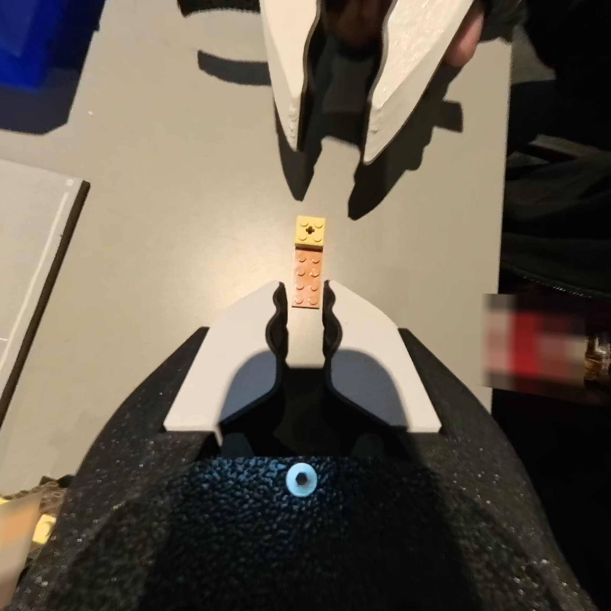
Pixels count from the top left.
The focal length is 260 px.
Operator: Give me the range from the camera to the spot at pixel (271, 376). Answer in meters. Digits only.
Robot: 0.075
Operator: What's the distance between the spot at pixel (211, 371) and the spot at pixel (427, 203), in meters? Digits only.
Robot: 0.157
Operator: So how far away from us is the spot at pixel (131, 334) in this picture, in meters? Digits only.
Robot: 0.137
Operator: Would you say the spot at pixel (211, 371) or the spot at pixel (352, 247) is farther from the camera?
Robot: spot at pixel (352, 247)
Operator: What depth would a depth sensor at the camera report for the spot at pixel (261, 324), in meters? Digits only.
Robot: 0.095
